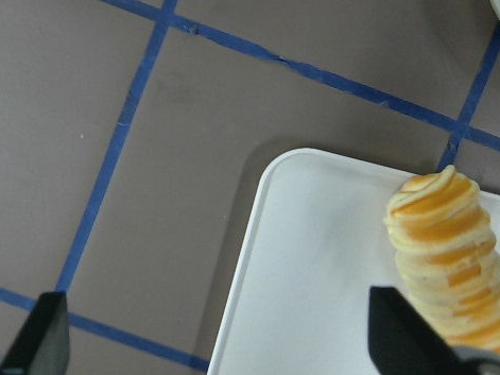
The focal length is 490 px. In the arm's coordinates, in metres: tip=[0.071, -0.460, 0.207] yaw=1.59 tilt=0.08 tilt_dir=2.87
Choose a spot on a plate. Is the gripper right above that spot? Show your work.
Plate: at (316, 246)
Going straight down, the gripper lands at: (188, 190)
Gap right in the picture ≈ 0.096 m
Gap up in the picture ≈ -0.045 m
Picture right, in the arm's axes = (cos(yaw), sin(yaw)) = (cos(1.59), sin(1.59)) = (-0.019, 1.000)
Picture up, in the arm's axes = (-sin(yaw), cos(yaw)) = (-1.000, -0.019)
Move = gap right × picture right + gap up × picture up = 0.096 × (-0.019, 1.000) + (-0.045) × (-1.000, -0.019) = (0.043, 0.097) m
New position = tip + move = (0.071, -0.460) + (0.043, 0.097) = (0.114, -0.363) m
Length of the move = √(0.043² + 0.097²) = 0.106 m
Lined up (within 0.02 m)? 0.106 ≥ 0.02, so no
